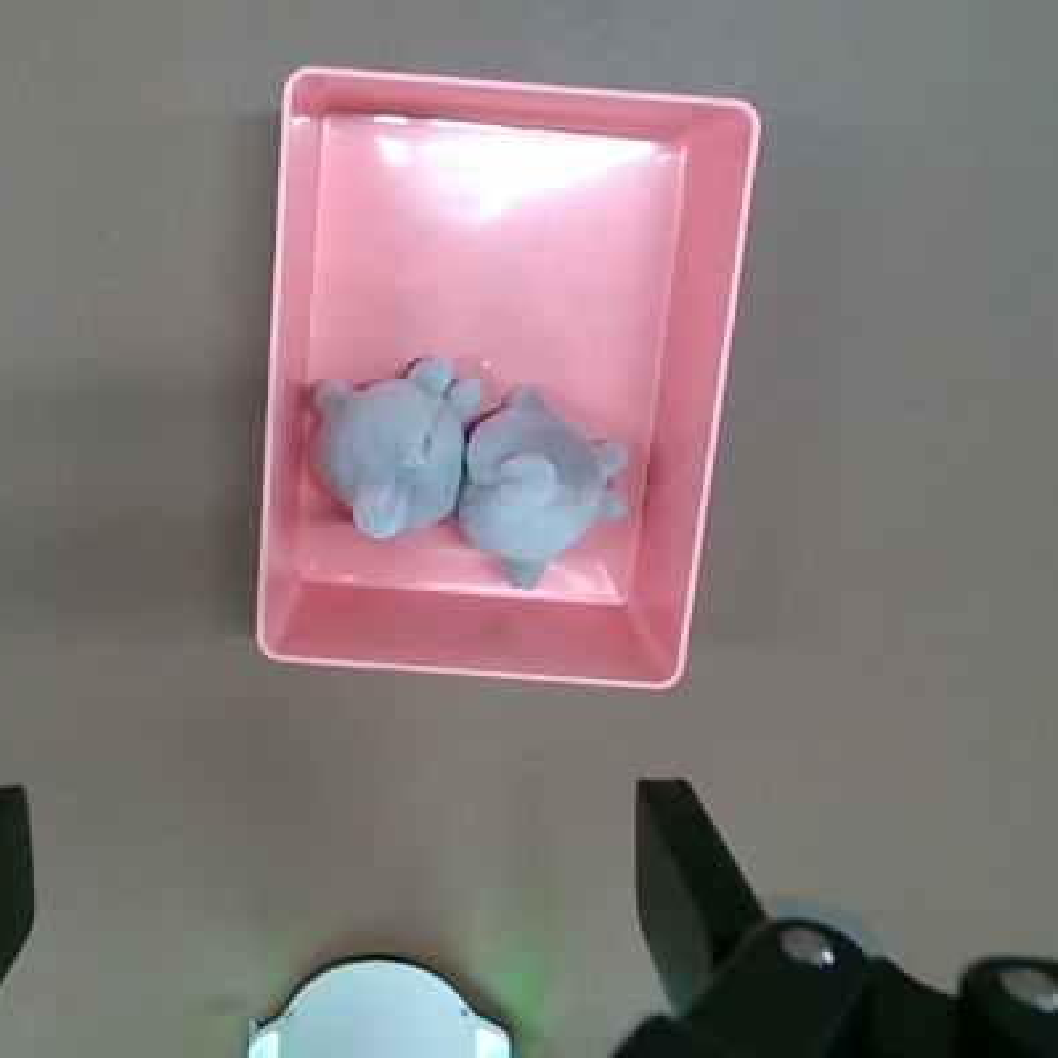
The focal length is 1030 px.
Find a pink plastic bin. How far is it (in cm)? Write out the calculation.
Location: (534, 234)
Edges: (477, 676), (523, 86)
Size in the image = sqrt((523 - 477)^2 + (676 - 86)^2) = 592 px
True size ≈ 32.9 cm
Depth = focal length * true size / size in the image = 1030 * 32.9 / 592 = 57.2 cm
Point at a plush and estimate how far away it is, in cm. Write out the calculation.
Location: (391, 436)
Edges: (313, 469), (463, 435)
Size in the image = sqrt((463 - 313)^2 + (469 - 435)^2) = 154 px
True size ≈ 9.1 cm
Depth = focal length * true size / size in the image = 1030 * 9.1 / 154 = 60.9 cm
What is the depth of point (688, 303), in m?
0.595
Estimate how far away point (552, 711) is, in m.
0.692
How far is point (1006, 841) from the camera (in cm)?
70.5
